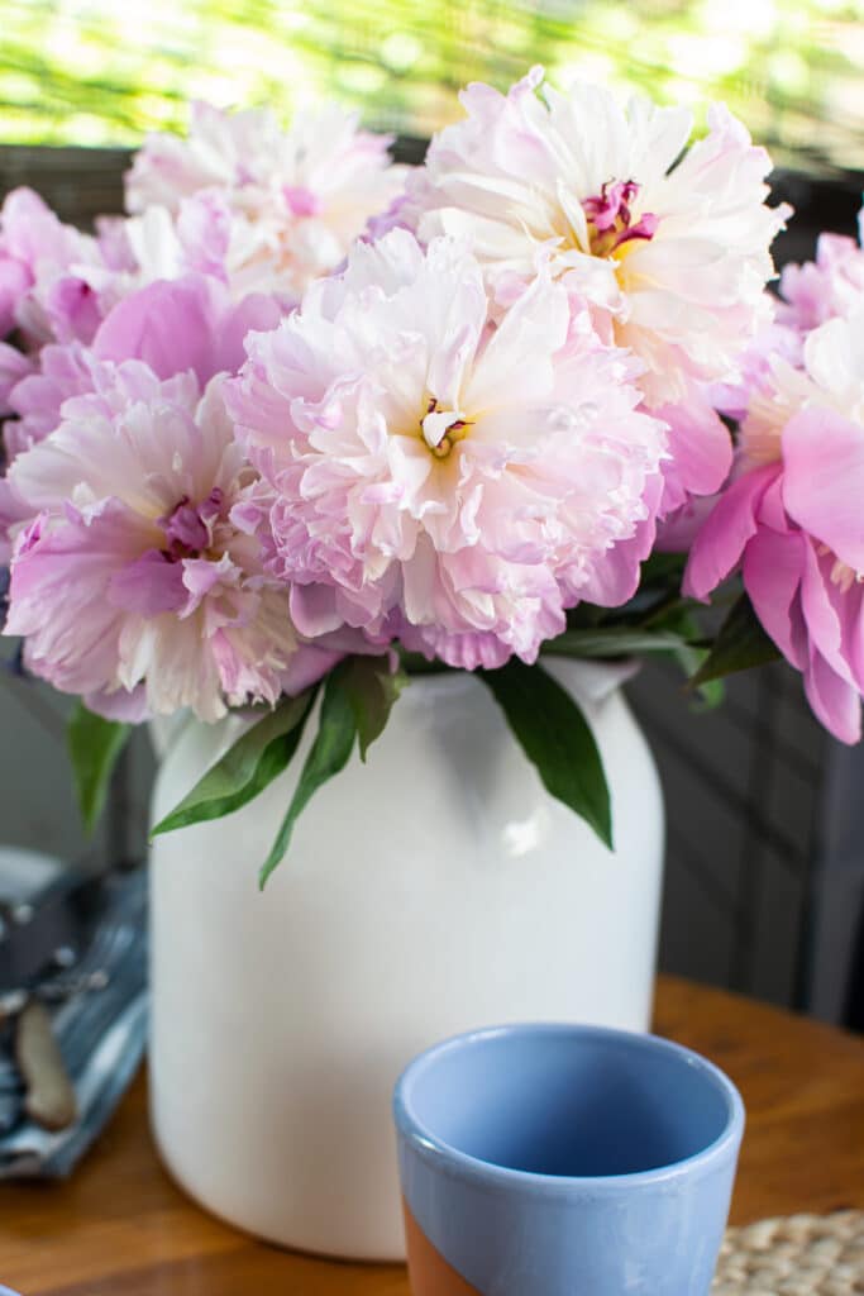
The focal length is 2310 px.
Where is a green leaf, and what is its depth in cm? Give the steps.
Position in the image: (319, 760)
Edges: (262, 889), (349, 663)
Size in pixels = sqrt((349 - 262)^2 + (889 - 663)^2) = 242 px
True size: about 7.4 cm
Distance from the camera = focal length * true size / size in pixels = 2310 * 7.4 / 242 = 70.6 cm
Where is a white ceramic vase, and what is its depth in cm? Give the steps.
Position in the image: (378, 948)
Edges: (166, 1159), (623, 704)
Size in pixels = sqrt((623 - 166)^2 + (1159 - 704)^2) = 645 px
True size: about 21.6 cm
Distance from the camera = focal length * true size / size in pixels = 2310 * 21.6 / 645 = 77.4 cm
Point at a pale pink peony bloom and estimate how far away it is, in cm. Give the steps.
Position in the image: (448, 454)
Edges: (281, 323), (624, 599)
Size in pixels = sqrt((624 - 281)^2 + (599 - 323)^2) = 440 px
True size: about 11.5 cm
Distance from the camera = focal length * true size / size in pixels = 2310 * 11.5 / 440 = 60.4 cm
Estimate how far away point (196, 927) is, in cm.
78.9
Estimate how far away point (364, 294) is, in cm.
60.0
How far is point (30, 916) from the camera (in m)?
0.996
